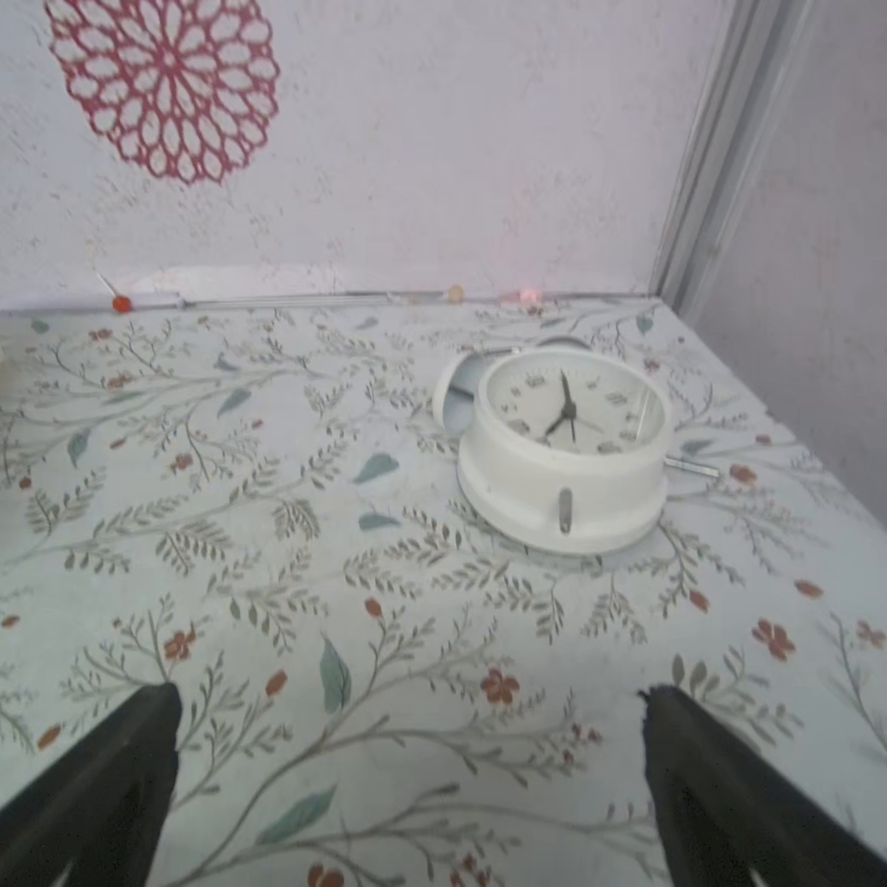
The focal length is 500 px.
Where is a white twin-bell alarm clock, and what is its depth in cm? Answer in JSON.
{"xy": [565, 423], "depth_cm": 27.3}
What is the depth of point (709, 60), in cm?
40.9
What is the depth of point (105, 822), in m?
0.079
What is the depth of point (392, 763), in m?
0.184
